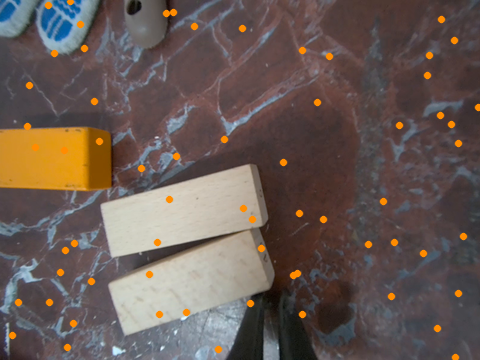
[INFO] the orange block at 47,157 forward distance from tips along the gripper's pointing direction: 3 centimetres
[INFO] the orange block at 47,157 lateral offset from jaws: 11 centimetres left
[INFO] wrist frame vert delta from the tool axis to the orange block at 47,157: 5 centimetres up
